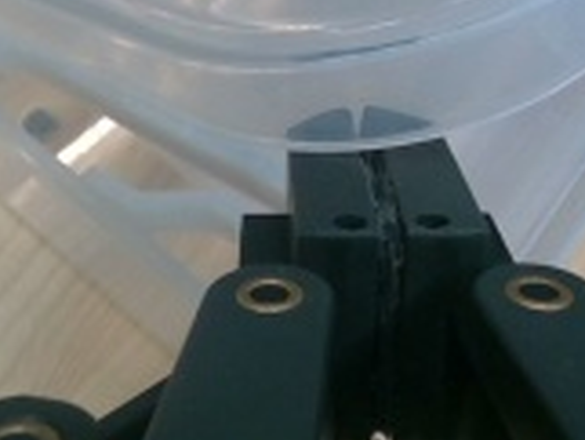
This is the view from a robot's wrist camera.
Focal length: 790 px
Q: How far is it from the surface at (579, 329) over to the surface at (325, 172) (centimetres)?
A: Around 3.9 centimetres, point to point.
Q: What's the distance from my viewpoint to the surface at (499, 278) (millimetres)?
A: Roughly 80 millimetres from the viewpoint.
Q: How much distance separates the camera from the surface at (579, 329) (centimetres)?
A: Maybe 7.2 centimetres.
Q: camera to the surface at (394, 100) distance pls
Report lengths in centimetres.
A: Depth: 11.0 centimetres.
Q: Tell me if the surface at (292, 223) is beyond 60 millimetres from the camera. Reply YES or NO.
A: YES
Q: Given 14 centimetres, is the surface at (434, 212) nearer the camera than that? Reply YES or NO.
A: YES
